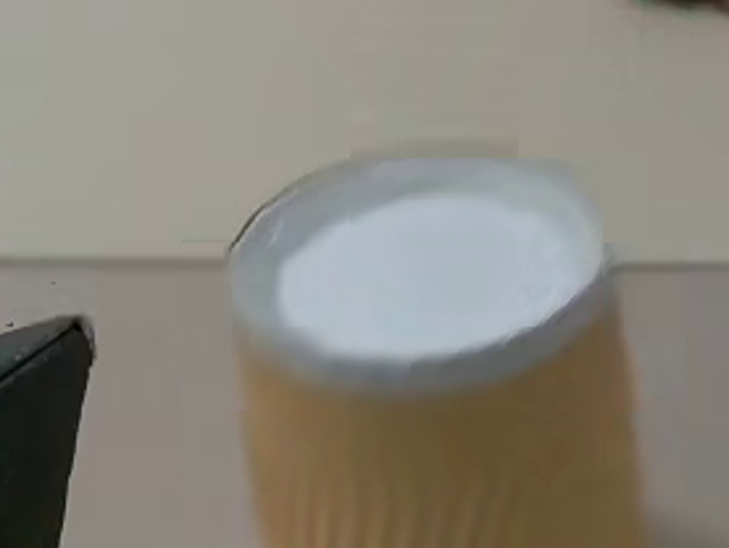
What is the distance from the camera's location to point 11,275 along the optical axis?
0.318 m

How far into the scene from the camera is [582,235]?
0.507 ft

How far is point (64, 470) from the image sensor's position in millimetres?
93

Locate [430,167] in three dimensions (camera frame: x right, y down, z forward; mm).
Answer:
(11, -17, 169)

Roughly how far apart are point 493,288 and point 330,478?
3.5 cm

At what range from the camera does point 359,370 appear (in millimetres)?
136

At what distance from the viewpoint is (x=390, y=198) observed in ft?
0.539

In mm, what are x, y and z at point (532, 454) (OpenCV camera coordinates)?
(23, 25, 144)

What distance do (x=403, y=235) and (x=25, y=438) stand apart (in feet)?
0.274

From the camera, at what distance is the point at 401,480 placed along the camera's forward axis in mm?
142

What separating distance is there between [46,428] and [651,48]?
352 mm

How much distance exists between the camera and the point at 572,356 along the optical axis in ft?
0.473

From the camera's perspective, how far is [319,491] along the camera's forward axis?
5.86 inches

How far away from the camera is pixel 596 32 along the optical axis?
0.415m

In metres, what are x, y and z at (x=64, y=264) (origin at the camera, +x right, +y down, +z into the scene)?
(-0.092, -0.003, 0.317)
